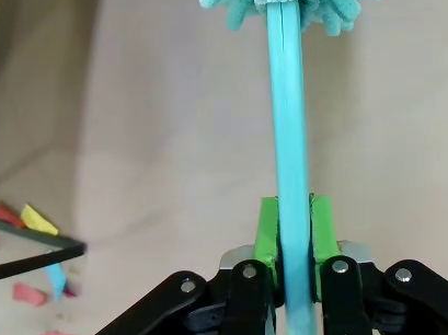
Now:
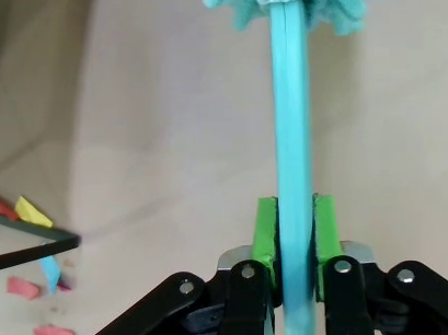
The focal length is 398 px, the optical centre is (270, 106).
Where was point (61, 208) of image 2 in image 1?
[67, 216]
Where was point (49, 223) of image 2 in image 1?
[55, 231]
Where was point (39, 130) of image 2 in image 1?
[45, 139]
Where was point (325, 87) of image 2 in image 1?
[327, 96]
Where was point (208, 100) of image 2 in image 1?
[212, 109]
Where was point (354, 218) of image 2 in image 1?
[356, 225]
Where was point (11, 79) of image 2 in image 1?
[16, 88]
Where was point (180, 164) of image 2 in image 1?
[184, 173]
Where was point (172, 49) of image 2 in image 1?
[176, 59]
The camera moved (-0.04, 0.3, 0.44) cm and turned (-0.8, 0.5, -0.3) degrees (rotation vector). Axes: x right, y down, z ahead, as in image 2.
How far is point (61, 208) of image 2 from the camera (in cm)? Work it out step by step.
In image 1: (67, 216)
Lens distortion: too large to triangulate
Depth by eye ≈ 33.4 cm
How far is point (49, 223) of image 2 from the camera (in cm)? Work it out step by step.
In image 1: (55, 231)
Lens distortion: too large to triangulate
Depth by eye ≈ 33.2 cm
